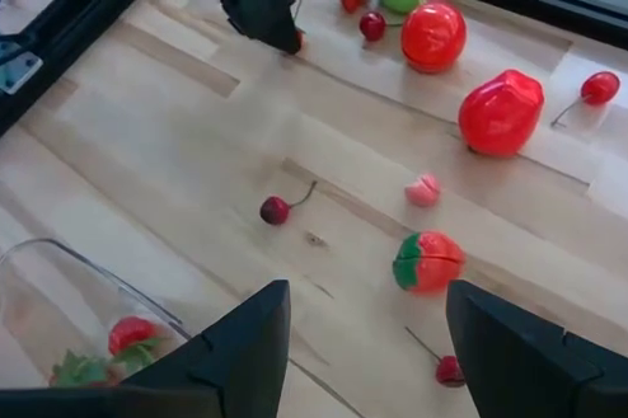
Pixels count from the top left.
Q1. If you rotated this photo by 180 degrees, would the red-and-green strawberry at <427, 264> be the lower of the two, compared with the red strawberry at <134, 329>?
A1. yes

Q2. If the red strawberry at <134, 329> slid sideways at a constant speed, which way, right or left, would get it out of the photo sooner?
A2. left

Q3. To stop the red-and-green strawberry at <427, 264> from being pushed sideways into the red strawberry at <134, 329>, which side of the red-and-green strawberry at <427, 264> should a stopper go on, left or right, as the camera sees it?
A3. left

Q4. If you scatter-plot the objects' pixel coordinates on matplotlib's default y-up axes without inverting them, which of the small red cherry at <371, 23> or the red strawberry at <134, 329> is plotted lower?
A4. the small red cherry

